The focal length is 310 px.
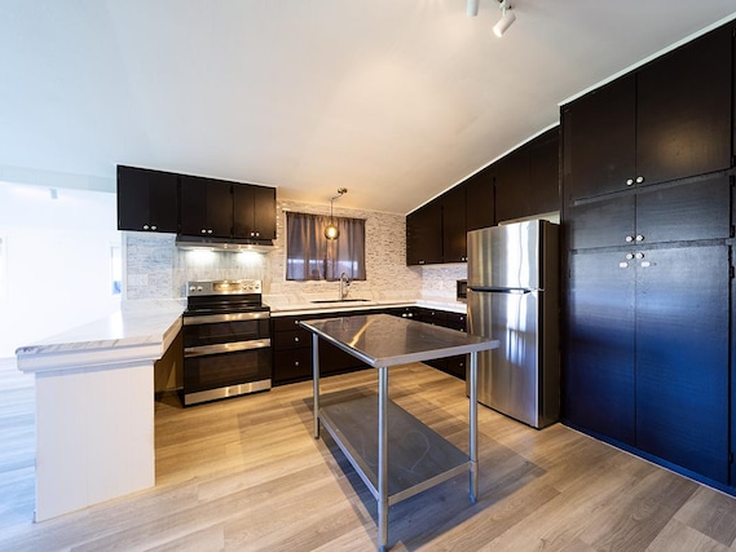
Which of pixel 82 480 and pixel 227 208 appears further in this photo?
pixel 227 208

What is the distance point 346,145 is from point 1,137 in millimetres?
2733

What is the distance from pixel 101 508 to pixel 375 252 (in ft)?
12.3

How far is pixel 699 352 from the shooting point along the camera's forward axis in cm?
171

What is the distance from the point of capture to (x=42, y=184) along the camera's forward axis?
3.14 metres

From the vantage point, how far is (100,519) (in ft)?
5.49

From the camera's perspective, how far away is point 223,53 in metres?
1.94

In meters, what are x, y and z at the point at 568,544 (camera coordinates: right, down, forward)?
(0.93, 1.24, 1.35)

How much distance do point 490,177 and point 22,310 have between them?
24.0 ft

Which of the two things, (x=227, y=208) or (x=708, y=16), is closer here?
(x=708, y=16)

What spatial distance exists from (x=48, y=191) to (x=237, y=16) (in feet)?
14.0

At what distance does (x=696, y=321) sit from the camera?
172 cm

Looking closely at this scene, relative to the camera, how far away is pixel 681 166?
1783 mm

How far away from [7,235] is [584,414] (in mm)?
7955

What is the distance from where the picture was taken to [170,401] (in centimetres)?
321

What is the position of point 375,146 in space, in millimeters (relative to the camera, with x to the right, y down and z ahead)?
(95, -1301, 3080)

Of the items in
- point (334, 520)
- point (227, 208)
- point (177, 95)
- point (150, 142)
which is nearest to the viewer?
point (334, 520)

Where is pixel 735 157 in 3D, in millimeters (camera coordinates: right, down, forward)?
(2041, -660, 1573)

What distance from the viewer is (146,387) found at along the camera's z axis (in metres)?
1.87

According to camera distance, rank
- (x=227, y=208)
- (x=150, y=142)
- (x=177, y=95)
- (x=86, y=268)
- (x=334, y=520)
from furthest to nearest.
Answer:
(x=86, y=268) → (x=227, y=208) → (x=150, y=142) → (x=177, y=95) → (x=334, y=520)

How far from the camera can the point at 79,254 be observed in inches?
220

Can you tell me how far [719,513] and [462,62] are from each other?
118 inches

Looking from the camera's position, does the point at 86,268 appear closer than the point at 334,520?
No
